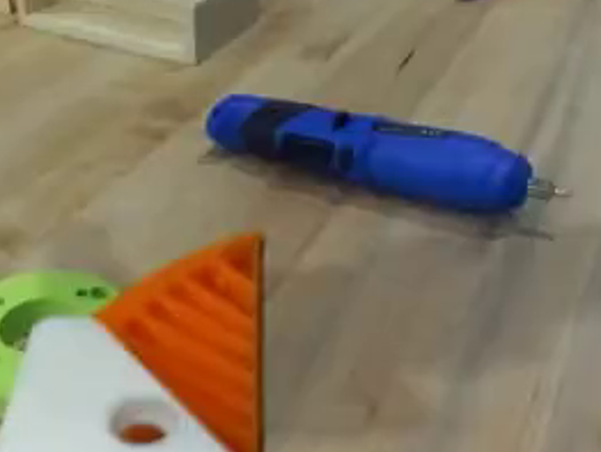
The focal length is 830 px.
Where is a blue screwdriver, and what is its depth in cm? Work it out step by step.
Location: (443, 168)
Edge pixels: (207, 120), (567, 192)
Apparent span = sqrt((567 - 207)^2 + (192 - 120)^2) = 367 px
Physical span: about 23.2 cm
Depth = focal length * physical span / apparent span = 830 * 23.2 / 367 = 52.5 cm
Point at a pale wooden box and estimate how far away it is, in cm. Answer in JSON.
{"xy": [152, 1], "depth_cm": 68.4}
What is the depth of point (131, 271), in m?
0.457
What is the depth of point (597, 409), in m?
0.378
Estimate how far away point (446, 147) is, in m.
0.487
